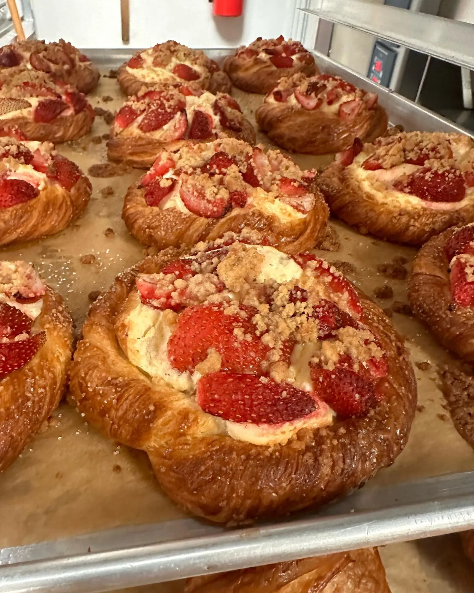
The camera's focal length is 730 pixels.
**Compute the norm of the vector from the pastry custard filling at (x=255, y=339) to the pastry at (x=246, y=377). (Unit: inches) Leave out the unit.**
0.7

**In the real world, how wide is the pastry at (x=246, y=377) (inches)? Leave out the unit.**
4.7

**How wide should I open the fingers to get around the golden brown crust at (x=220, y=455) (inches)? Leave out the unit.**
4.5

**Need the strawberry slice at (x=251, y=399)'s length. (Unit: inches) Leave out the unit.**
1.6

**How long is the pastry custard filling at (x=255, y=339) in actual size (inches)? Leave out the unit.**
3.7

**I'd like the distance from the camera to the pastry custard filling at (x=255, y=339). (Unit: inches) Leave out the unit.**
10.1

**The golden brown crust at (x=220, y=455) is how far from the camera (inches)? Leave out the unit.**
9.7

